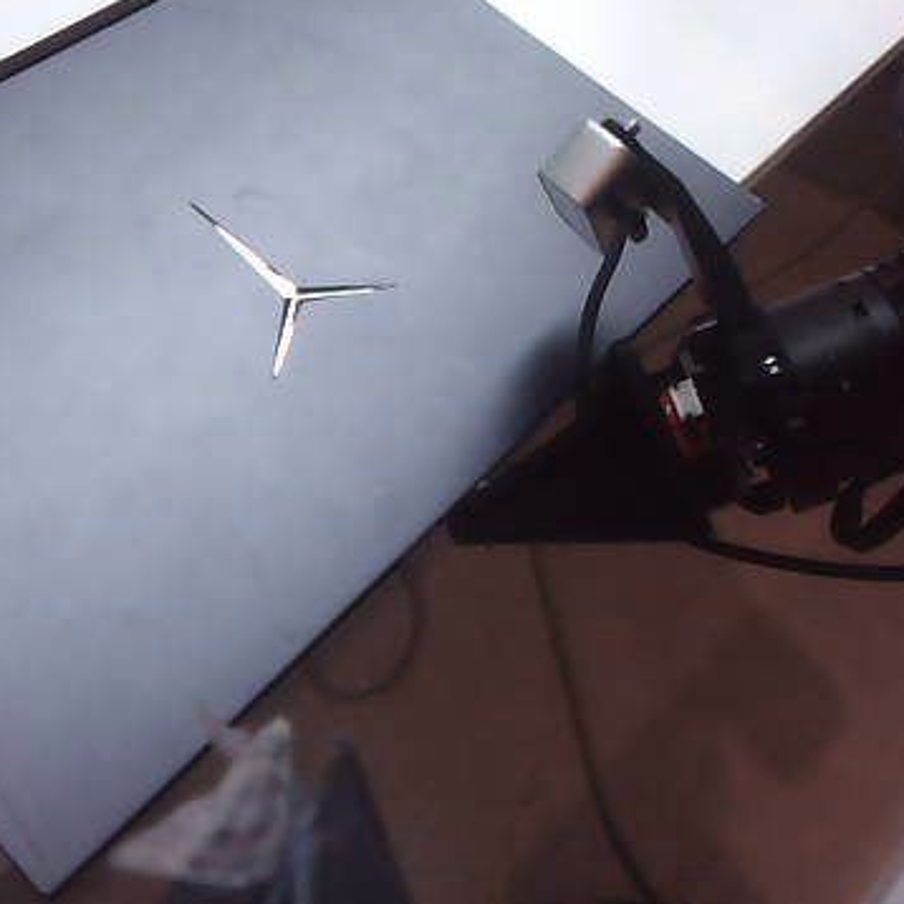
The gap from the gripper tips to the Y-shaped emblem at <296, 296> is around 337mm.
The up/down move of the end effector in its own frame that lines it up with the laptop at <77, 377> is 128mm down.
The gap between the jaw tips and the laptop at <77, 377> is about 317mm.
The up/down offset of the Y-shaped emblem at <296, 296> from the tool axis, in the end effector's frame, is 120mm down.
